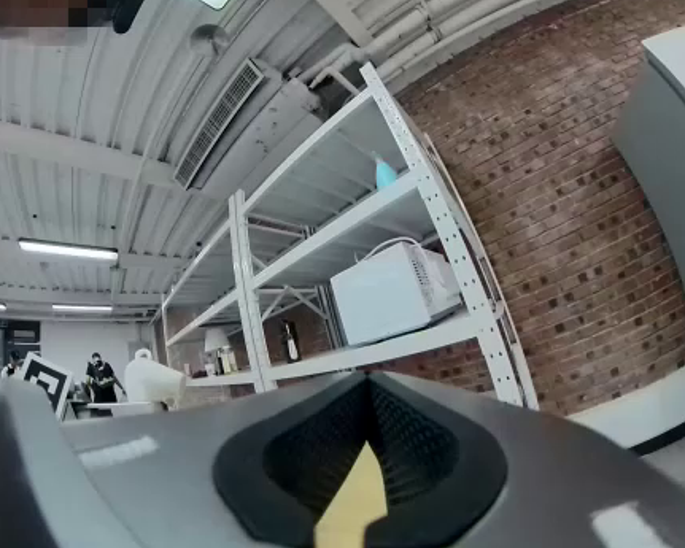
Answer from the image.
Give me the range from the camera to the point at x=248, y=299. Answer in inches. Roughly 43.7in
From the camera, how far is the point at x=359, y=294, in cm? Roughly 73.7cm
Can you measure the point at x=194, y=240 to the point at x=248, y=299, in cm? Roughly 267.9cm
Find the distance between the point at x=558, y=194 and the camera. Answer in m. Roughly 0.793m
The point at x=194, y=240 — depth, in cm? Roughly 314.2cm
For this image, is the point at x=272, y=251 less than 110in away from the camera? Yep
